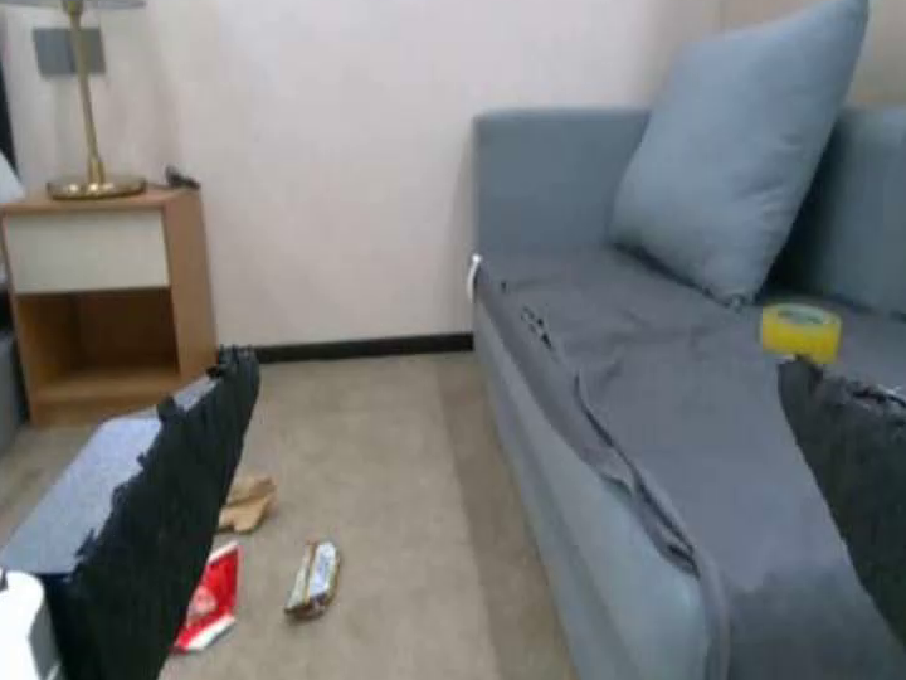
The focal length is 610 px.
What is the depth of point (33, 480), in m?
1.37
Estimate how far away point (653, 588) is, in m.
0.58
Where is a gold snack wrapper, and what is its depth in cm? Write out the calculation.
Pixel: (311, 596)
Opposite edges: (303, 618), (330, 542)
Span in the image = √((330 - 303)² + (618 - 542)²) = 81 px
Physical span ≈ 14.3 cm
Depth = focal length · physical span / span in the image = 610 · 14.3 / 81 = 107.7 cm
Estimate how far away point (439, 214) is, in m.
1.92
